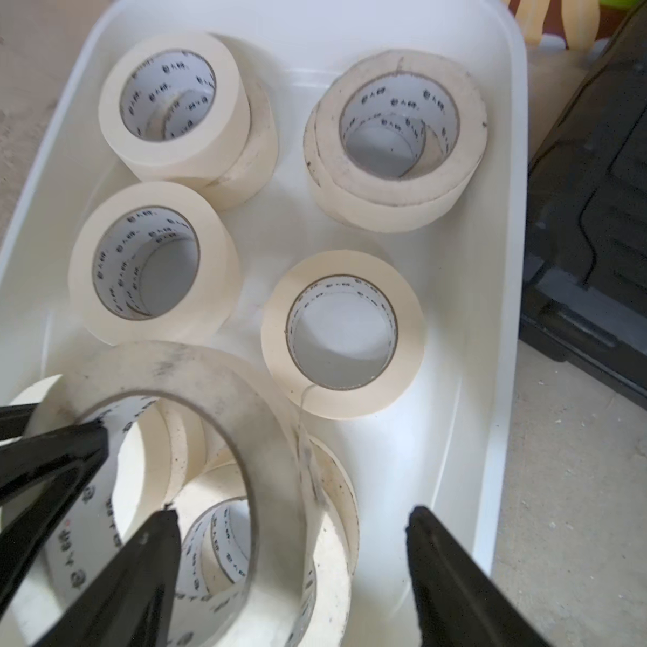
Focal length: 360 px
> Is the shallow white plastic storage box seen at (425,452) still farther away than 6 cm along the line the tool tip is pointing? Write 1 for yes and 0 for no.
1
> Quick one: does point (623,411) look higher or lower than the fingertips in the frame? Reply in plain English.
Point (623,411) is higher in the frame.
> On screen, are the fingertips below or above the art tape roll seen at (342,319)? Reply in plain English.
In the picture, the fingertips are below the art tape roll seen at (342,319).
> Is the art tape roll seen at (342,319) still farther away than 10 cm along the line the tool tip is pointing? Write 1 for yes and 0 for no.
1
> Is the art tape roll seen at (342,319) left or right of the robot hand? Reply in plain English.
Right for the art tape roll seen at (342,319).
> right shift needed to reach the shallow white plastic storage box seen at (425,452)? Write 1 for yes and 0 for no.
1
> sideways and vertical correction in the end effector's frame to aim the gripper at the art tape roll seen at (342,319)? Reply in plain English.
To center the art tape roll seen at (342,319) on the tool axis, the gripper moves 4.3 cm to the right and 4.4 cm down.
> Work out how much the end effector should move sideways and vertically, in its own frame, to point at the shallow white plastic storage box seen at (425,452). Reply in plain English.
It's 9.7 cm to the right and 10.6 cm down.
